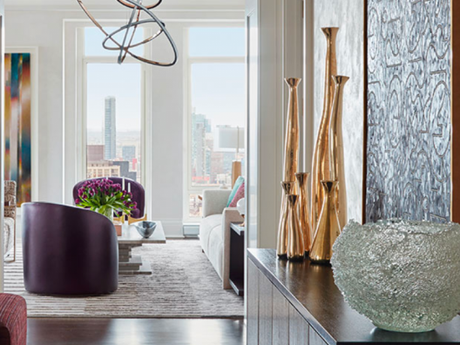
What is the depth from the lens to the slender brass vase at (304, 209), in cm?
332.8
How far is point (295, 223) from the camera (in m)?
3.293
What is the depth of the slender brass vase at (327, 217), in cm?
316.2
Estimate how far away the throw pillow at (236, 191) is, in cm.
911.3
